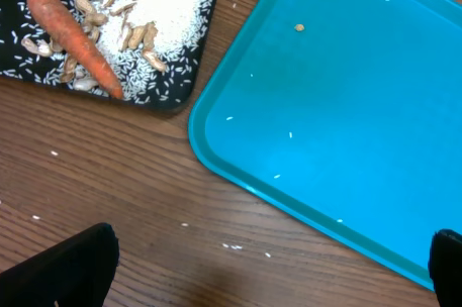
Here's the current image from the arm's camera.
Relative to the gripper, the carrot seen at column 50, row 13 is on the left.
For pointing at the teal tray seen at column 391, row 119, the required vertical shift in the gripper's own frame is down.
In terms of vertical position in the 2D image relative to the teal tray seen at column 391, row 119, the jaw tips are further down.
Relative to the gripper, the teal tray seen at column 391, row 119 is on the right.
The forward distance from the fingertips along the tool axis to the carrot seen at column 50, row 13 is 231 mm.
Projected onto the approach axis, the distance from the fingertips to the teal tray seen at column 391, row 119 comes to 246 mm.
